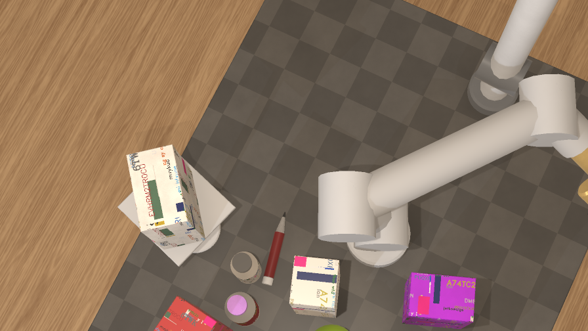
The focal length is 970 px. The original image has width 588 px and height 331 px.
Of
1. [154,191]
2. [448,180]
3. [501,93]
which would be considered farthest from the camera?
[501,93]

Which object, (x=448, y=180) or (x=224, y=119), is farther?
(x=224, y=119)

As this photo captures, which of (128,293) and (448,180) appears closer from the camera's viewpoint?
(448,180)

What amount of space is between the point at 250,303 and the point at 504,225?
442mm

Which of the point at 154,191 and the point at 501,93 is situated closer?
the point at 154,191

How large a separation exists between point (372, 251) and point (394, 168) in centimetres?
25.5

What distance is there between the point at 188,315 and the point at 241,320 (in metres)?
0.123

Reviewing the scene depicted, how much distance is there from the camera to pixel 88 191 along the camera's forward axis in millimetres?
2485

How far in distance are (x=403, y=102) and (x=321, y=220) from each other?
0.396m

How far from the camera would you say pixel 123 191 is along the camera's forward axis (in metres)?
2.480

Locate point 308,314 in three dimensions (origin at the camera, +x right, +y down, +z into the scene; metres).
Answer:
(0.023, 0.239, 1.552)

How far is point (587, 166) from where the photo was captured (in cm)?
141.4

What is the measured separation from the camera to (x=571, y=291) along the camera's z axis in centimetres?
236.3

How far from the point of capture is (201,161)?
163.9cm

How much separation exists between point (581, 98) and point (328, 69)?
42.9cm

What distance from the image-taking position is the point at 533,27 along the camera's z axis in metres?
1.290

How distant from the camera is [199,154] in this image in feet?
5.388

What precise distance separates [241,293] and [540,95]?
535 mm

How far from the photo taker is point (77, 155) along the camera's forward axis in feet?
8.230

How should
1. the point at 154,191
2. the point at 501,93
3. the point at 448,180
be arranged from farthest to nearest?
1. the point at 501,93
2. the point at 448,180
3. the point at 154,191

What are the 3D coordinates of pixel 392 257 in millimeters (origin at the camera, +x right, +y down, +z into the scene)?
(157, 147, 1551)

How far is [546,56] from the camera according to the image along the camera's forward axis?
2502 mm

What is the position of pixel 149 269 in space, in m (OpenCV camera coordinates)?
(-0.240, 0.172, 1.602)
